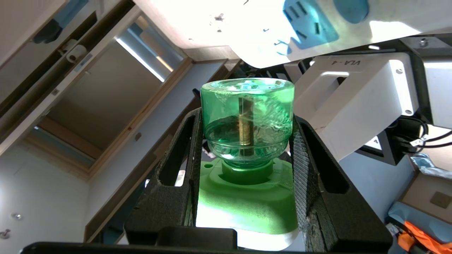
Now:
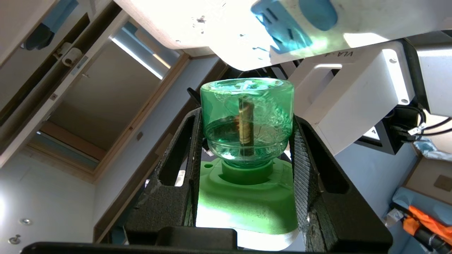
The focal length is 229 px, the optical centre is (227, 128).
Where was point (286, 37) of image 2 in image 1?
[311, 32]
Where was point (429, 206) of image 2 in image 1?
[424, 222]
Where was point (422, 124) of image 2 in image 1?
[424, 135]
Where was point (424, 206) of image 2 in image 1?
[420, 222]
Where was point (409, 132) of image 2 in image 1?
[411, 143]
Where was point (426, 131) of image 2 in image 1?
[428, 143]
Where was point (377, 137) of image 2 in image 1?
[379, 147]
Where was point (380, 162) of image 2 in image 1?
[378, 176]
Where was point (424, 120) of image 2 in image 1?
[427, 132]
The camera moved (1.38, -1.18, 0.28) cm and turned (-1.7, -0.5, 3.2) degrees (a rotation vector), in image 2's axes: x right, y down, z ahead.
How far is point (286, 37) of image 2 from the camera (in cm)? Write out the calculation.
In image 1: (311, 32)
Lens distortion: small
Without the rotation = (311, 32) rotated by (1.7, 0.5, -3.2) degrees = (309, 19)
Disparity in x = 309 - 286 = 23 px
Pixels from centre = 309 - 227 = 82 px
Depth = (focal length * move right - pixels from centre * move ahead) / disparity = (229 * 1.38 - 82 * 0.28) / 23 = (316.02 - 22.96) / 23 = 293.06 / 23 = 12.7 cm
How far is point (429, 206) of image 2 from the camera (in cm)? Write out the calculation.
In image 1: (424, 222)
Lens distortion: small
Without the rotation = (424, 222) rotated by (1.7, 0.5, -3.2) degrees = (430, 204)
Disparity in y = 204 - 206 = -2 px, too small to triangulate
Depth ≈ 138.6 cm
